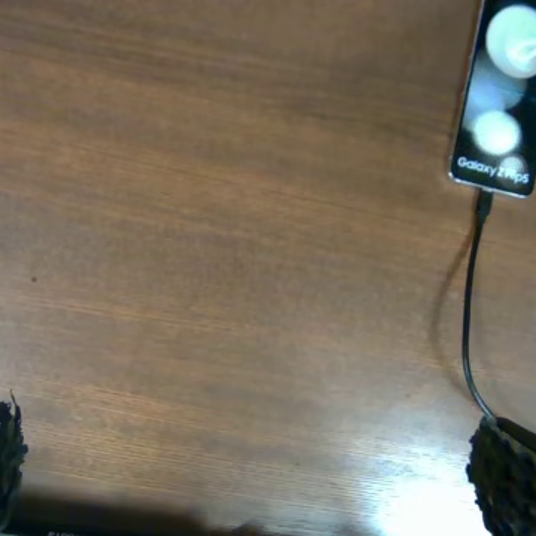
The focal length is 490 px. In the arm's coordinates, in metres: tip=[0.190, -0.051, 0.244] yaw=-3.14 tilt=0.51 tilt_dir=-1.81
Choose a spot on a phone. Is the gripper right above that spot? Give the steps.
Phone: pixel (521, 27)
Spot straight below the gripper: (207, 327)
Gap right in the picture ≈ 0.240 m
Gap up in the picture ≈ 0.236 m
Picture right, in the arm's axes = (cos(yaw), sin(yaw)) = (cos(-3.14), sin(-3.14)) = (-1.000, -0.002)
Picture up, in the arm's axes = (-sin(yaw), cos(yaw)) = (0.002, -1.000)
Move = gap right * picture right + gap up * picture up = 0.240 * (-1.000, -0.002) + 0.236 * (0.002, -1.000) = (-0.240, -0.236) m
New position = tip + move = (0.190, -0.051) + (-0.240, -0.236) = (-0.050, -0.287) m
Length of the move = sqrt((-0.240)^2 + (-0.236)^2) = 0.337 m
Lined up (within 0.02 m)? 0.337 >= 0.02, so no
